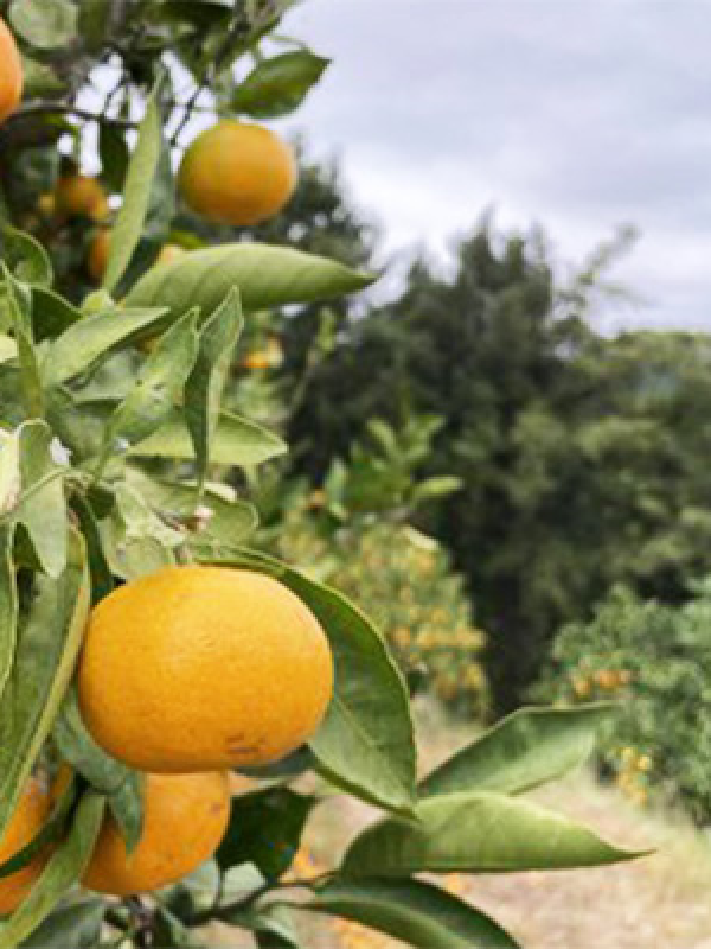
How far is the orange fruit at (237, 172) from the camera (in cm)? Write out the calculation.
Edges: (177, 172), (298, 172)
Real size ≈ 8.3 cm
Size in the image = 298 - 177 = 121 px
Focal length ≈ 1330 px
Depth = focal length × real size / size in the image = 1330 × 8.3 / 121 = 91.2 cm
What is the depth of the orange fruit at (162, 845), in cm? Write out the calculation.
Edges: (84, 886), (228, 776)
Real size ≈ 7.7 cm
Size in the image = √((228 - 84)² + (886 - 776)²) = 181 px
Depth = focal length × real size / size in the image = 1330 × 7.7 / 181 = 56.6 cm
